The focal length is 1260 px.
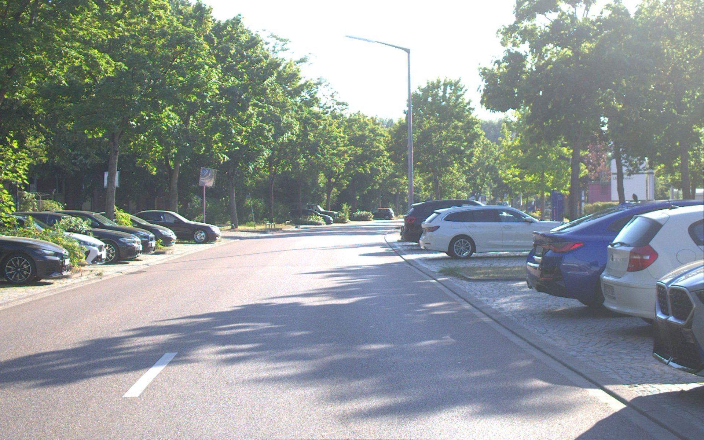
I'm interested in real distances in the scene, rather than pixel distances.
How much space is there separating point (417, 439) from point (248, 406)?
5.85 feet

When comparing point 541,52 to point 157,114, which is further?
point 157,114

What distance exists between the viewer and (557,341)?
46.2 ft

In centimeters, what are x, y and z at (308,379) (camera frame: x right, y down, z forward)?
(-37, 144, 1113)

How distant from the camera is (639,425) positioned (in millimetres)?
8754

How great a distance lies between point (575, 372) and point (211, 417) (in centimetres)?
407

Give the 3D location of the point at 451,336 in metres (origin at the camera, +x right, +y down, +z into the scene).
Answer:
(1.20, 1.42, 14.83)

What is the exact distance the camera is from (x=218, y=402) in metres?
9.76

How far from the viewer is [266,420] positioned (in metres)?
8.91

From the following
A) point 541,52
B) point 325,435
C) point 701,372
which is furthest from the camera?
point 541,52

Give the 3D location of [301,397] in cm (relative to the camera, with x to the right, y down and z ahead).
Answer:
(-38, 144, 1001)

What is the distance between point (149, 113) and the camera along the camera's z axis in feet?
140

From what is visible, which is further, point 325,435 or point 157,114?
point 157,114

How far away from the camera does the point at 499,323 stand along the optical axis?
16.5 m

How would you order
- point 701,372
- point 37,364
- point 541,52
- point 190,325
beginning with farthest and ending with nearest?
1. point 541,52
2. point 190,325
3. point 37,364
4. point 701,372

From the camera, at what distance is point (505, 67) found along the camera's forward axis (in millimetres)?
25790

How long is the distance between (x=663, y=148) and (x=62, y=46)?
62.0ft

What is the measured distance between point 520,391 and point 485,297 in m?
9.98

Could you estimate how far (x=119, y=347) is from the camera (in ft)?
45.3

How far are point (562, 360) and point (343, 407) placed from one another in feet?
11.9

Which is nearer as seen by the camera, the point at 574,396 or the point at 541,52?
the point at 574,396

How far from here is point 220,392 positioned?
1020cm

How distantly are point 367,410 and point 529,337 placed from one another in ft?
18.2
